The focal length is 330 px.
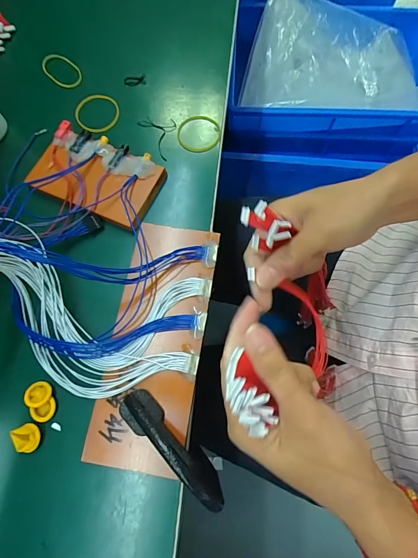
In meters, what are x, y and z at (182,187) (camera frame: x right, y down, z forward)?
(-0.027, -0.091, 0.331)

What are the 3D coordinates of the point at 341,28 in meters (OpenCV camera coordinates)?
(0.277, -0.525, 0.701)

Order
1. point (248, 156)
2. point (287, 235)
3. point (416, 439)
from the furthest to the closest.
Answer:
point (248, 156)
point (416, 439)
point (287, 235)

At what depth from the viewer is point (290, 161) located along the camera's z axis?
2.186 ft

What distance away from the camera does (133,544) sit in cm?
23.8

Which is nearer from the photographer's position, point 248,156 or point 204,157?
point 204,157

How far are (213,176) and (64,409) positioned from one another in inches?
9.68

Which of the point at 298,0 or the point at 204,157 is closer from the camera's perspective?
the point at 204,157

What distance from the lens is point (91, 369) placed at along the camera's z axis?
0.875 feet

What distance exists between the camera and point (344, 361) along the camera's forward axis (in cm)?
37.8

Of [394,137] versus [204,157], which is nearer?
[204,157]

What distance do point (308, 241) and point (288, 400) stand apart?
0.121 meters

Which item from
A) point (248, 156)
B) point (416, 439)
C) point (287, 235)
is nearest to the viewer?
point (287, 235)

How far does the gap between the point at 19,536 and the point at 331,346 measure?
413 millimetres

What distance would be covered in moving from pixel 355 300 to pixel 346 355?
6.5 cm

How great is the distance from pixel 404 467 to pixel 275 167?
0.552m

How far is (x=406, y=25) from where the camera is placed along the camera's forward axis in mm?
715

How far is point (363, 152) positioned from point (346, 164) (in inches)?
4.95

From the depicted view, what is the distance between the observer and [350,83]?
71.5 cm

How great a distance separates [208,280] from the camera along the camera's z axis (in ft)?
0.931

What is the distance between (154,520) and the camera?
24.4 centimetres

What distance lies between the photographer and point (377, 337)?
1.137 feet

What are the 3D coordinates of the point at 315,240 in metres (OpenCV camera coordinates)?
(0.083, -0.030, 0.262)
